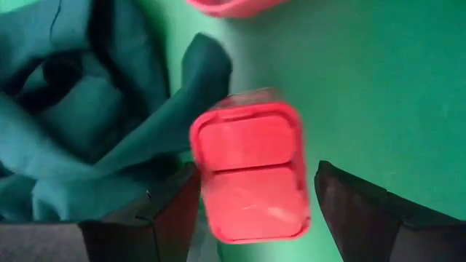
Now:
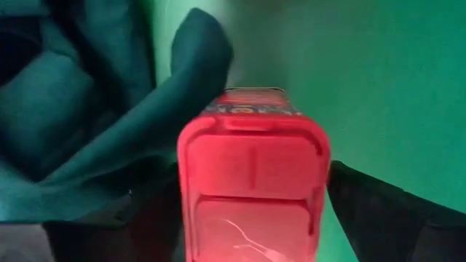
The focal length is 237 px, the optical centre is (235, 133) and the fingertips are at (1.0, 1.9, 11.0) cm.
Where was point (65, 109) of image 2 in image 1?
[103, 116]
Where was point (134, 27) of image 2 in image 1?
[151, 52]
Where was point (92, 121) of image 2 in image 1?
[123, 125]
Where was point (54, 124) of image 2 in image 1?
[96, 128]
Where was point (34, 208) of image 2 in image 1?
[83, 190]
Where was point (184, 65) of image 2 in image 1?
[191, 78]
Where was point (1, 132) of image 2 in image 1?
[60, 136]
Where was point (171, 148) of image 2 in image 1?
[183, 145]
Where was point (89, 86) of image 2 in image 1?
[119, 99]
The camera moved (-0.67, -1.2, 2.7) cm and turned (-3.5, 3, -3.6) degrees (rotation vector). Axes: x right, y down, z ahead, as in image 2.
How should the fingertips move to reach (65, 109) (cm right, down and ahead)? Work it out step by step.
Match in image 1: (103, 116)
Lens distortion: small
Corrected for the turn = (103, 116) rotated by (3.5, -3, 3.6) degrees = (87, 92)
Disparity in x = 87 - 65 = 22 px
Pixels from centre = 87 - 235 = -148 px
Depth = (focal length * move right - pixels from centre * move ahead) / disparity = (237 * (-0.67) - (-148) * 2.7) / 22 = (-158.79 - (-399.6)) / 22 = 240.81 / 22 = 10.9 cm
Right of the camera = (x - centre x) * depth / focal length = (65 - 235) * 10.9 / 237 = -7.8 cm
Down from the camera = (y - centre y) * depth / focal length = (109 - 133) * 10.9 / 237 = -1.1 cm
From the fingertips = (right, down, depth) - fingertips = (-7.8, -1.1, 10.9) - (1.0, 1.9, 11.0) = (-8.8, -3.0, -0.1) cm
Between the fingers? no
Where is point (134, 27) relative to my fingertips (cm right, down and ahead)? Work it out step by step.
Match in image 1: (151, 52)
Lens distortion: small
Corrected for the turn = (151, 52) rotated by (3.5, -3, 3.6) degrees = (141, 28)
Disparity in x = 141 - 134 = 7 px, too small to triangulate
Depth by eye: about 12.1 cm
Right of the camera = (x - centre x) * depth / focal length = (134 - 235) * 12.1 / 237 = -5.2 cm
Down from the camera = (y - centre y) * depth / focal length = (27 - 133) * 12.1 / 237 = -5.4 cm
From the fingertips = (right, down, depth) - fingertips = (-5.2, -5.4, 12.1) - (1.0, 1.9, 11.0) = (-6.2, -7.3, 1.1) cm
Between the fingers? no
